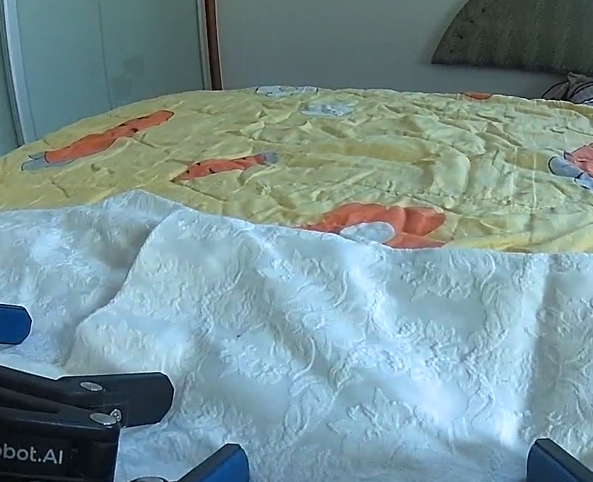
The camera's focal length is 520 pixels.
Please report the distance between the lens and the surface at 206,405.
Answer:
6.9 inches
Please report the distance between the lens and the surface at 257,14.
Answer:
63.1 inches
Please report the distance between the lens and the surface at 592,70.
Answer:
47.7 inches
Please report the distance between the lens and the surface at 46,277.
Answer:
10.9 inches
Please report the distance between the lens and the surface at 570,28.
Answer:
47.0 inches
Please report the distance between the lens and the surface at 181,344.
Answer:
8.1 inches
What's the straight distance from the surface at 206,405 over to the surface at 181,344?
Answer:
1.5 inches
